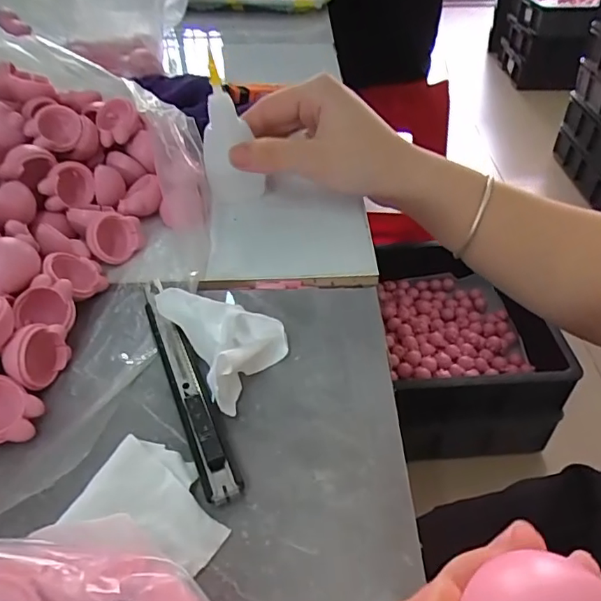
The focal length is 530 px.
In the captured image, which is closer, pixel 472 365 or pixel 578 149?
pixel 472 365

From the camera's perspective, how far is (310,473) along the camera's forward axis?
217mm

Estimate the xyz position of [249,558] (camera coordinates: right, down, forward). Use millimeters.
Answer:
(-19, 94, 193)

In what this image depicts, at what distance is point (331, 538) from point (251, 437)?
0.053 m

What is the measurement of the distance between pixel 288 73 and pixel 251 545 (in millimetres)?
590

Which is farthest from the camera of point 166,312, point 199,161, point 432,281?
point 432,281

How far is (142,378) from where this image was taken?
0.251 m

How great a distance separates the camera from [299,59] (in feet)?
2.070

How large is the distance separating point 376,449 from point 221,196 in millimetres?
200

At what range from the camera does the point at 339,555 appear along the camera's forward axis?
192mm

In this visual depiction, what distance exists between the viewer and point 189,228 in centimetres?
33.4

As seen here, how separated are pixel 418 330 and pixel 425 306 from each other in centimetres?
10.8

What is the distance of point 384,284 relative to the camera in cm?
123.0

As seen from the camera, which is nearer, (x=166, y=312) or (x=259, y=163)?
(x=166, y=312)

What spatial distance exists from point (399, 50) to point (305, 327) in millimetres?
1022

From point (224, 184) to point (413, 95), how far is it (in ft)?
3.298

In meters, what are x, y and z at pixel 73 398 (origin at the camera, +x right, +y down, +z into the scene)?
(-0.103, 0.045, 0.242)

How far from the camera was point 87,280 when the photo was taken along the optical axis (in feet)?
0.965

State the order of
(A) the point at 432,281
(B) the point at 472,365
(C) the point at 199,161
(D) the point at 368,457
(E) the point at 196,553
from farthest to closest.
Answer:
(A) the point at 432,281, (B) the point at 472,365, (C) the point at 199,161, (D) the point at 368,457, (E) the point at 196,553

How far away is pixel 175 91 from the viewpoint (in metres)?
0.421

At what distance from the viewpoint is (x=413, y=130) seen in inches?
51.13

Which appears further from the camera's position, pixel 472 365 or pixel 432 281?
pixel 432 281

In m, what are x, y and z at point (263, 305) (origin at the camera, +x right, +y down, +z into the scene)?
(-0.020, 0.002, 0.288)
